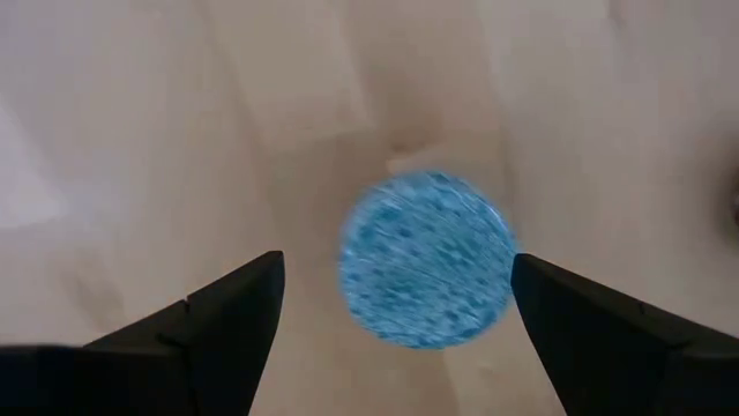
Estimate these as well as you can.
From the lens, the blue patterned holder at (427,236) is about 5 inches away.
